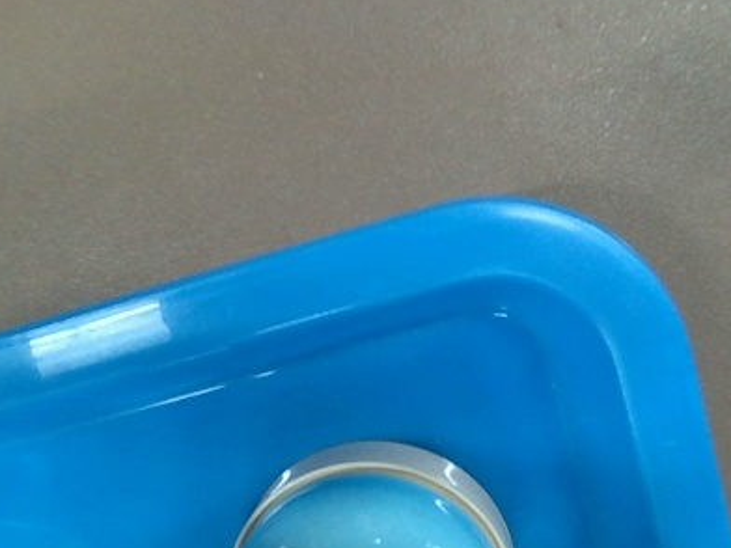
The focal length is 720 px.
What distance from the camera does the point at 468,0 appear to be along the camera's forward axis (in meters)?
0.152

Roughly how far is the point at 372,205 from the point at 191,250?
0.041 meters

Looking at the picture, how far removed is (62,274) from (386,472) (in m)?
0.086

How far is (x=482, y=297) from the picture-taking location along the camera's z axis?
0.449ft

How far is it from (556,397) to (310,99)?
0.269 feet

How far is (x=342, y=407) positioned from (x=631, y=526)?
0.066 meters

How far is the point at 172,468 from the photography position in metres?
0.166

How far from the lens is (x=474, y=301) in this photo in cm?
13.8

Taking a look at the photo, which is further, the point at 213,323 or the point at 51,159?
the point at 51,159

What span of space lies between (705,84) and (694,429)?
73mm

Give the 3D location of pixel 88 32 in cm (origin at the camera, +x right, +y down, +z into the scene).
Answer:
(-5.8, -5.1, 16.5)

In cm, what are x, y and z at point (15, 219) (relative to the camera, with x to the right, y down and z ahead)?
(-7.7, -1.2, 17.1)

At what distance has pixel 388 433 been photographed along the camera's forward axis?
0.518 ft

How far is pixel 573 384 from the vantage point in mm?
143

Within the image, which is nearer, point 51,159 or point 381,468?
point 381,468

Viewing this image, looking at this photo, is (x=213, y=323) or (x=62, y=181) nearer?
(x=213, y=323)

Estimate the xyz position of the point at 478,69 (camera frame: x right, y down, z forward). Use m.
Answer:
(0.024, -0.042, 0.153)

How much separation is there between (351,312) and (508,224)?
0.104 feet

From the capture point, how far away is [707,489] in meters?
0.120

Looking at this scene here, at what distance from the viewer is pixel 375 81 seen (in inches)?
6.15

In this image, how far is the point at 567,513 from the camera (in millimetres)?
153
